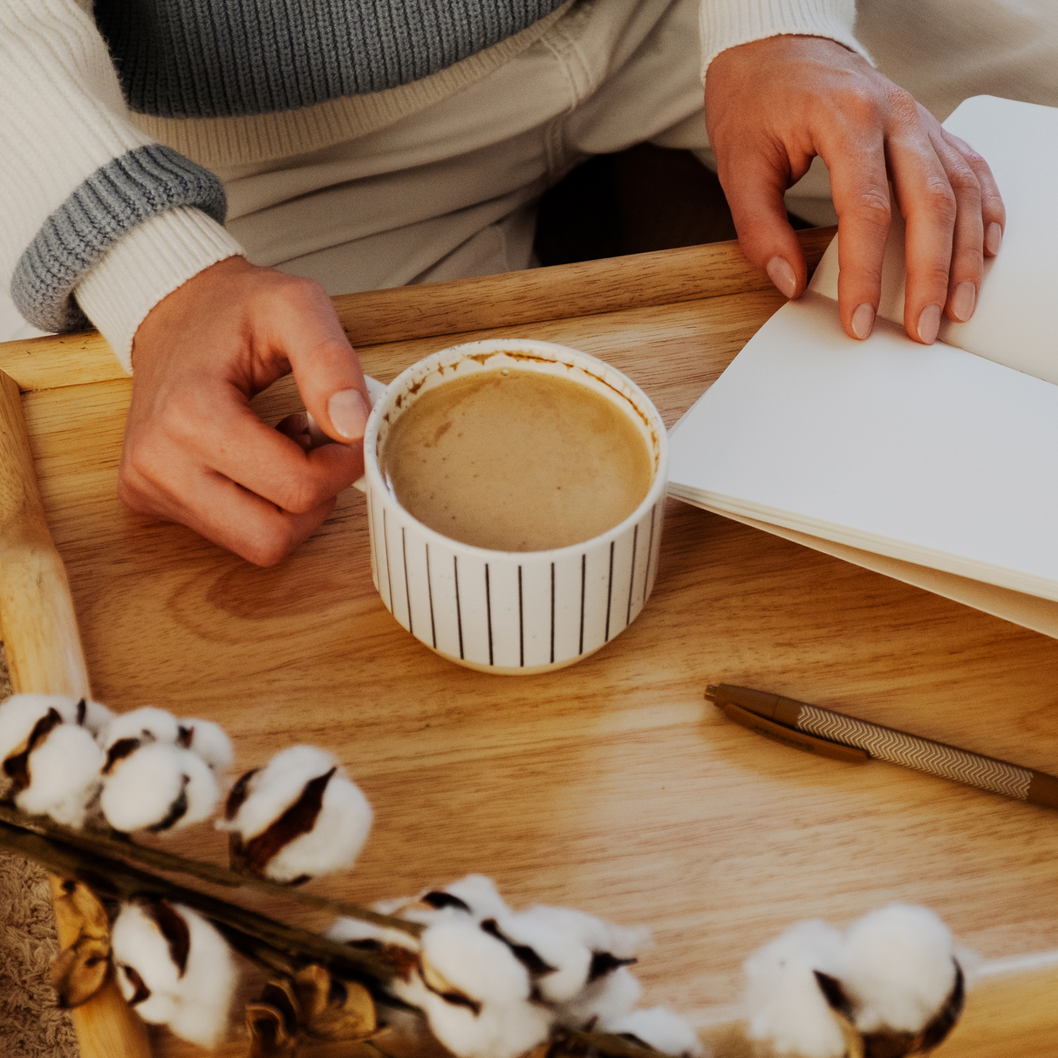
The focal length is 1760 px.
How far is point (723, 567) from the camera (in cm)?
60.5
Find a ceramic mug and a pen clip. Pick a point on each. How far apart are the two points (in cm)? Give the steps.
Ceramic mug: pixel (515, 583), depth ~ 51.9 cm
Pen clip: pixel (792, 735), depth ~ 55.5 cm
Gap across the image ~ 9.7 cm
Depth gap = 55.5 - 51.9 = 3.6 cm
Straight-line distance = sqrt(gap across the image**2 + depth gap**2) = sqrt(9.7**2 + 3.6**2) = 10.3 cm
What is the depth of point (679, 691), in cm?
57.1
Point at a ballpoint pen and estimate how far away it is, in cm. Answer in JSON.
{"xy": [891, 747], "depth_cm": 55.0}
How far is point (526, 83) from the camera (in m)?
0.854
